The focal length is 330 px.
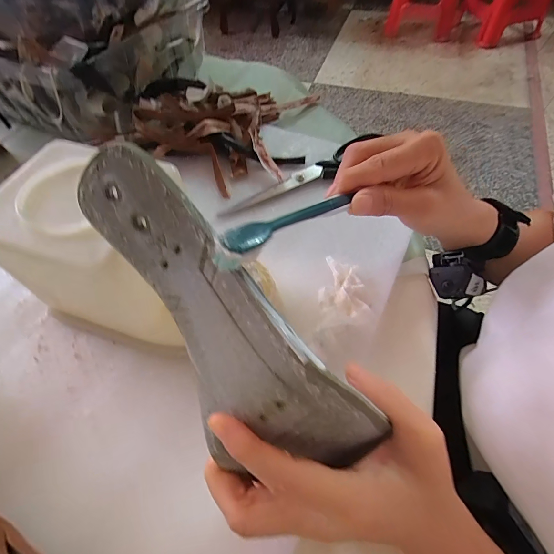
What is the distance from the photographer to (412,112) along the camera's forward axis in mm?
1601

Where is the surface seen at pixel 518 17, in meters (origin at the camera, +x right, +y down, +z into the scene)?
(1.316, -1.415, 1.826)

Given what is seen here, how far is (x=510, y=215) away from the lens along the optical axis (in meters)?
0.291

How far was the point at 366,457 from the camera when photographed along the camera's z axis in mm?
171

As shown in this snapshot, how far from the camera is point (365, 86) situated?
1.778 meters

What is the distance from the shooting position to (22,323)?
29.7 cm

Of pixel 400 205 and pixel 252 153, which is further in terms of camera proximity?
pixel 252 153

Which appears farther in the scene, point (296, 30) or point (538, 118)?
point (296, 30)

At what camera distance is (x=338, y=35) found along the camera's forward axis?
209.0cm

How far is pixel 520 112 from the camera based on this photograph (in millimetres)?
1548

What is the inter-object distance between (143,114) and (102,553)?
41.5 centimetres

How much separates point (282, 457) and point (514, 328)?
0.609 ft

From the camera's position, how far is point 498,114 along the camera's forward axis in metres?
1.575

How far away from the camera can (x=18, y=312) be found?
302mm

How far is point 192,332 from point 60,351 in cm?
17.8

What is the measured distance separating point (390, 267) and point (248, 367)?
0.204 metres

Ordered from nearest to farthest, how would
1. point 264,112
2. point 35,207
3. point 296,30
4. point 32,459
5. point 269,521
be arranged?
point 269,521, point 35,207, point 32,459, point 264,112, point 296,30

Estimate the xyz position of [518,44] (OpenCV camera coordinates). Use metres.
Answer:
(1.322, -1.270, 1.827)

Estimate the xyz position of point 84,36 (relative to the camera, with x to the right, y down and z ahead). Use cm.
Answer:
(-21.7, -27.0, 37.7)

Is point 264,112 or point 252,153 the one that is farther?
point 264,112

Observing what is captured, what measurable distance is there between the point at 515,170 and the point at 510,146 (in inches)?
6.23

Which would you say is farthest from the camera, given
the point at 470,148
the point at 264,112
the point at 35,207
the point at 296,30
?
the point at 296,30

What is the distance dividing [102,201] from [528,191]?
1583mm
